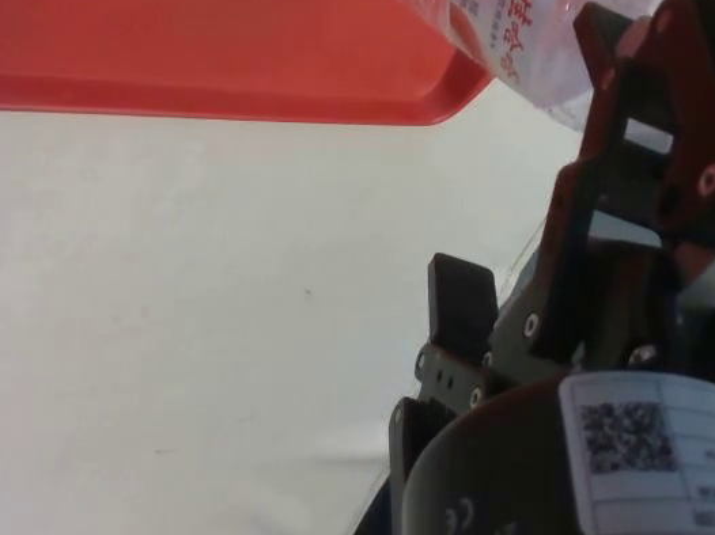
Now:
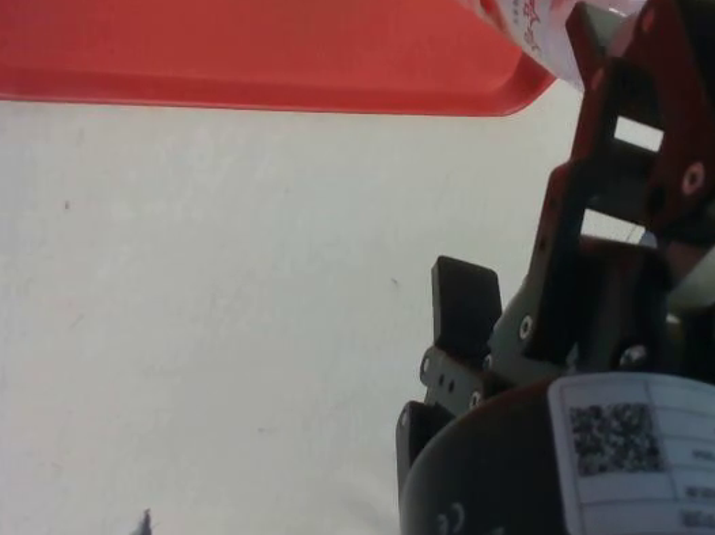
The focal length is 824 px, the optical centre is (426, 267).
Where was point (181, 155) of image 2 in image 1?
[90, 165]
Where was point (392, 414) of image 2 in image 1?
[296, 427]
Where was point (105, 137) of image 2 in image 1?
[5, 146]
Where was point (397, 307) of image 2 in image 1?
[310, 319]
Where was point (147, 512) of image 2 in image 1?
out of view
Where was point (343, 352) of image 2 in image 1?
[251, 367]
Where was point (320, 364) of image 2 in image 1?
[226, 381]
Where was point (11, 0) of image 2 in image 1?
out of view
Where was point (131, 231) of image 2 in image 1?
[28, 249]
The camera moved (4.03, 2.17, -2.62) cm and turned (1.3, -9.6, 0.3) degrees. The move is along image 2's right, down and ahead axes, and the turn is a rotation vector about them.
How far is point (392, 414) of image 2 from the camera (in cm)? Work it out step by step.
In image 1: (296, 427)
Lens distortion: small
Corrected for the turn = (296, 427) rotated by (-1.3, 9.6, -0.3) degrees = (436, 445)
Parallax in x = 436 - 392 = 44 px
Pixels from centre = 436 - 426 = 10 px
Depth = (focal length * move right - pixels from centre * move ahead) / parallax = (824 * 4.03 - 10 * (-2.62)) / 44 = (3320.72 - (-26.2)) / 44 = 3346.92 / 44 = 76.1 cm
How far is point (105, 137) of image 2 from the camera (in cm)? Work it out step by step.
In image 1: (5, 146)
Lens distortion: small
Corrected for the turn = (5, 146) rotated by (-1.3, 9.6, -0.3) degrees = (167, 174)
Parallax in x = 167 - 105 = 62 px
Pixels from centre = 167 - 426 = -259 px
Depth = (focal length * move right - pixels from centre * move ahead) / parallax = (824 * 4.03 - (-259) * (-2.62)) / 62 = (3320.72 - 678.58) / 62 = 2642.14 / 62 = 42.6 cm
